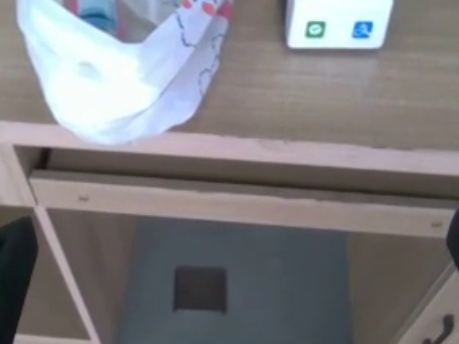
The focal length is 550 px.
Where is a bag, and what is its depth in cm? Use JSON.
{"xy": [122, 88], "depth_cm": 41.1}
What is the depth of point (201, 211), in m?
0.60
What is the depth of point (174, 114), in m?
0.45
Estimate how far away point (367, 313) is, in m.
1.04
